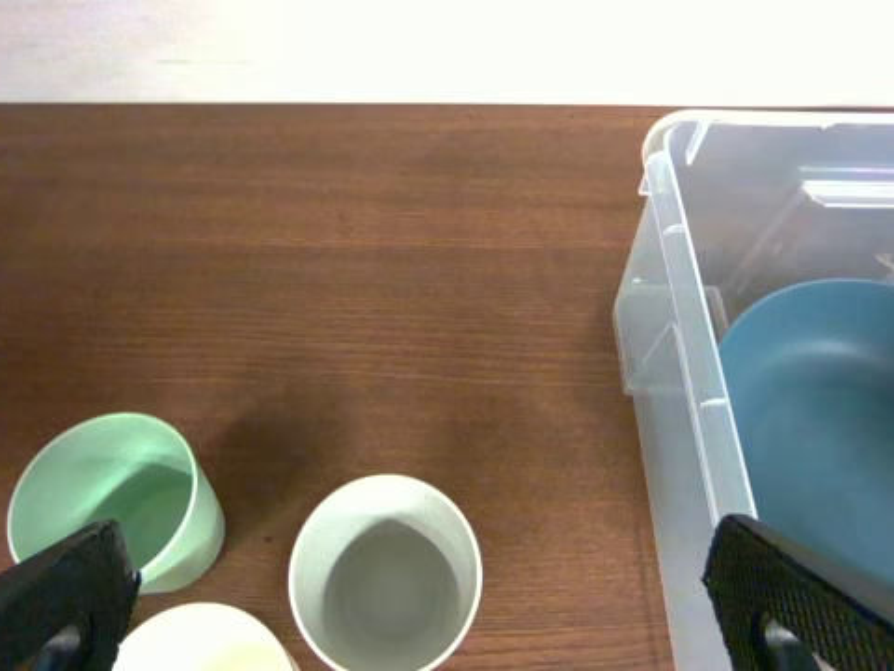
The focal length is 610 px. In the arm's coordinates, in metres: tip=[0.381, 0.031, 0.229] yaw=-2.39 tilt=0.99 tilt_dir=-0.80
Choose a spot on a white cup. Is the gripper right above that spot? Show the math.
White cup: at (384, 571)
Going straight down, the gripper lands at: (427, 645)
Gap right in the image ≈ -0.022 m
Gap up in the image ≈ 0.036 m
Image right, in the arm's axes = (cos(yaw), sin(yaw)) = (cos(-2.39), sin(-2.39)) = (-0.731, -0.683)
Image up, in the arm's axes = (-sin(yaw), cos(yaw)) = (0.683, -0.731)
Move = gap right * image right + gap up * image up = -0.022 * (-0.731, -0.683) + 0.036 * (0.683, -0.731) = (0.041, -0.011) m
Goal = tip + move = (0.381, 0.031) + (0.041, -0.011) = (0.422, 0.020) m
Length of the move = sqrt(0.041^2 + (-0.011)^2) = 0.042 m
Lined up (within 0.02 m)? 0.042 >= 0.02, so no
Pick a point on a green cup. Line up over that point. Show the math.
Green cup: at (116, 472)
Going straight down, the gripper lands at: (427, 645)
Gap right in the image ≈ -0.159 m
Gap up in the image ≈ 0.076 m
Image right, in the arm's axes = (cos(yaw), sin(yaw)) = (cos(-2.39), sin(-2.39)) = (-0.731, -0.683)
Image up, in the arm's axes = (-sin(yaw), cos(yaw)) = (0.683, -0.731)
Move = gap right * image right + gap up * image up = -0.159 * (-0.731, -0.683) + 0.076 * (0.683, -0.731) = (0.168, 0.053) m
Goal = tip + move = (0.381, 0.031) + (0.168, 0.053) = (0.549, 0.084) m
Length of the move = sqrt(0.168^2 + 0.053^2) = 0.176 m
Lined up before moving (within 0.02 m)? 0.176 >= 0.02, so no
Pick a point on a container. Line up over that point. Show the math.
Container: at (799, 196)
Going straight down, the gripper lands at: (427, 645)
Gap right in the image ≈ 0.194 m
Gap up in the image ≈ 0.206 m
Image right, in the arm's axes = (cos(yaw), sin(yaw)) = (cos(-2.39), sin(-2.39)) = (-0.731, -0.683)
Image up, in the arm's axes = (-sin(yaw), cos(yaw)) = (0.683, -0.731)
Move = gap right * image right + gap up * image up = 0.194 * (-0.731, -0.683) + 0.206 * (0.683, -0.731) = (-0.001, -0.283) m
Goal = tip + move = (0.381, 0.031) + (-0.001, -0.283) = (0.380, -0.252) m
Length of the move = sqrt((-0.001)^2 + (-0.283)^2) = 0.283 m
Lined up before moving (within 0.02 m)? 0.283 >= 0.02, so no
